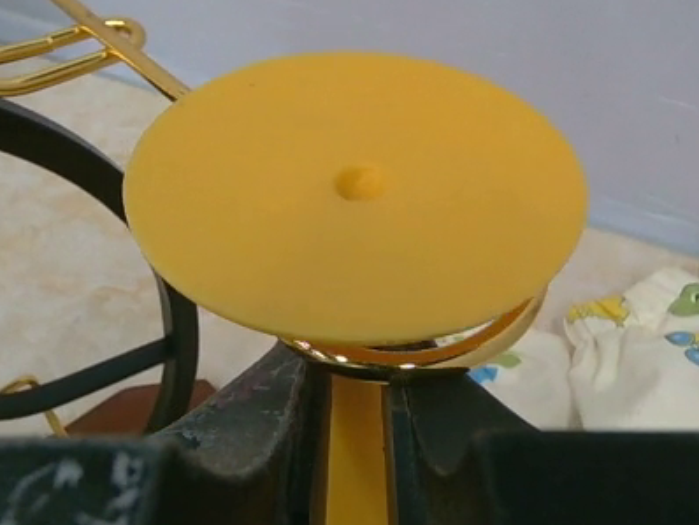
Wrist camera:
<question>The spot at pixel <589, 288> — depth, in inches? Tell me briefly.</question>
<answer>Seen from the camera, the spot at pixel <589, 288> lies at a depth of 16.0in.</answer>
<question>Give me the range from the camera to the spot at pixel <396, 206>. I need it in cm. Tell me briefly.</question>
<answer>Seen from the camera, the spot at pixel <396, 206> lies at a depth of 10.6cm.</answer>
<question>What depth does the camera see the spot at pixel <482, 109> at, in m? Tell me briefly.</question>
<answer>The distance between the lens and the spot at pixel <482, 109> is 0.126m.</answer>
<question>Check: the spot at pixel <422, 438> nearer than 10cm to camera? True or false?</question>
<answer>true</answer>
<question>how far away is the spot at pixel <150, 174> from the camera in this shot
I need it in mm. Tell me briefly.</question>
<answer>The spot at pixel <150, 174> has a depth from the camera of 109mm.</answer>
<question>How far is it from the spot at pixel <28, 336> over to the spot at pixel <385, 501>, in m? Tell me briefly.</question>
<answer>Between the spot at pixel <28, 336> and the spot at pixel <385, 501>, the distance is 0.350m.</answer>
